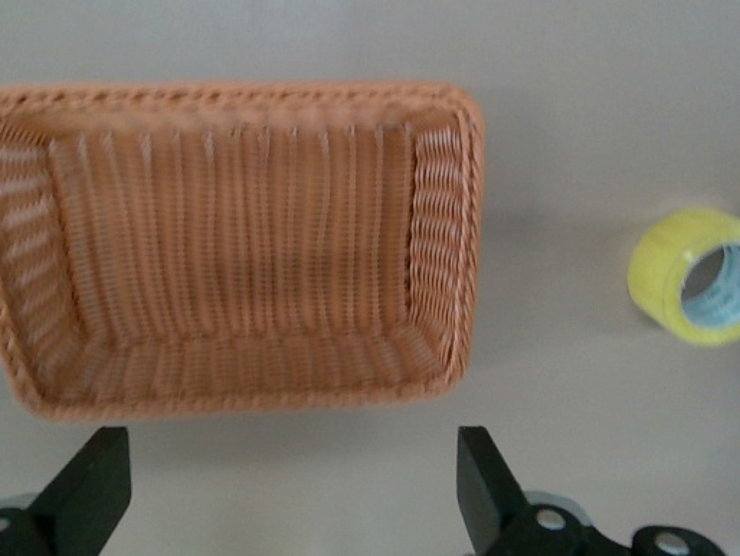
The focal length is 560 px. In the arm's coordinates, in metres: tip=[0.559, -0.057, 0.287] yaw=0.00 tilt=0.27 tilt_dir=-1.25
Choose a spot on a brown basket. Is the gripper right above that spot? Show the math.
Brown basket: pixel (226, 95)
Where the gripper would land: (282, 185)
Offset right in the image ≈ -0.032 m
Offset up in the image ≈ 0.075 m
Image right, in the arm's axes = (cos(yaw), sin(yaw)) = (cos(0.00), sin(0.00)) = (1.000, 0.000)
Image up, in the arm's axes = (-sin(yaw), cos(yaw)) = (0.000, 1.000)
Move = offset right × image right + offset up × image up = -0.032 × (1.000, 0.000) + 0.075 × (0.000, 1.000) = (-0.032, 0.075) m
Goal = tip + move = (0.559, -0.057) + (-0.032, 0.075) = (0.527, 0.018) m
Distance to move = √((-0.032)² + 0.075²) = 0.082 m
Lined up (within 0.02 m)? 0.082 ≥ 0.02, so no
